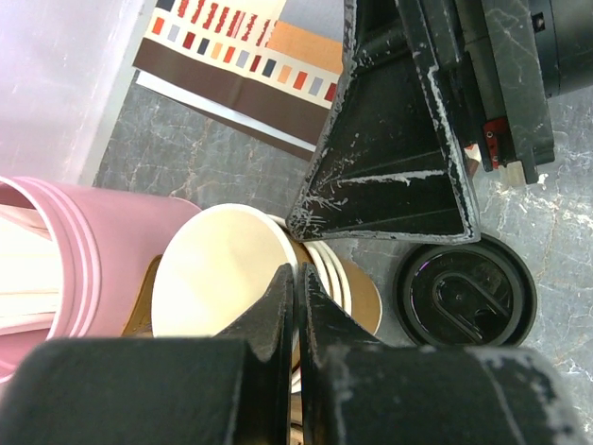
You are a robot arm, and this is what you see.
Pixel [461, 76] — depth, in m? I'd say 0.115 m.
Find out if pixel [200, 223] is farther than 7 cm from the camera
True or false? true
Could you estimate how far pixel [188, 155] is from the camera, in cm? I'd say 32.8 cm.
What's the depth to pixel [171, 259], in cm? The camera is 18.6 cm from pixel [171, 259].
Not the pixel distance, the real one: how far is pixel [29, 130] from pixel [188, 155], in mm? They're about 138 mm apart.
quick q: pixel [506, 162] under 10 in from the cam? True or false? true
